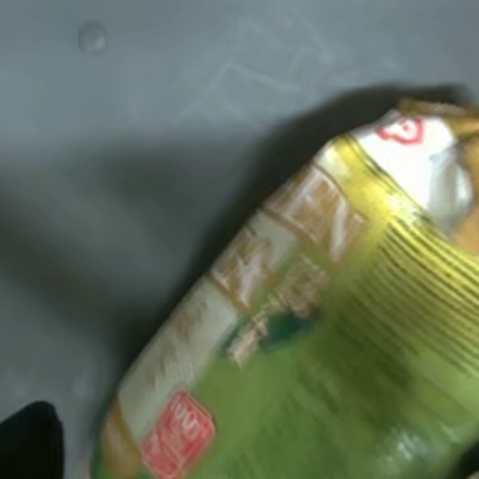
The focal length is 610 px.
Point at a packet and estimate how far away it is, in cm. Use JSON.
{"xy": [342, 357], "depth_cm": 11.7}
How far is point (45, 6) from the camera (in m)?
0.129
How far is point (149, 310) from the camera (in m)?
0.150
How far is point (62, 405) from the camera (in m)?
0.152
